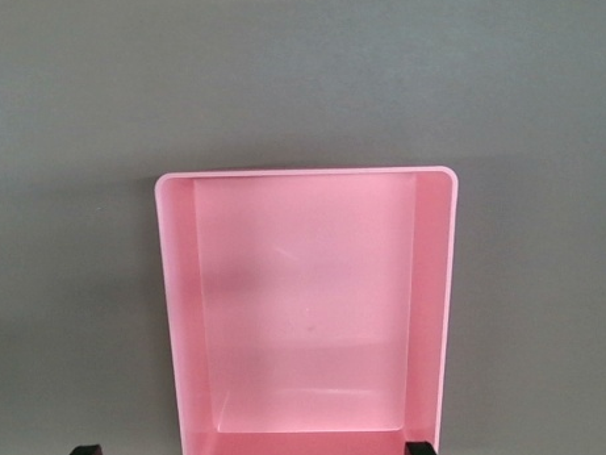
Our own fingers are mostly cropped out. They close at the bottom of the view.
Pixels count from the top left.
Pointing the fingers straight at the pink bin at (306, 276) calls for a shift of 3.3 cm to the right and 0.6 cm up.
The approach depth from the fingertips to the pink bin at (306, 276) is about 36.8 cm.
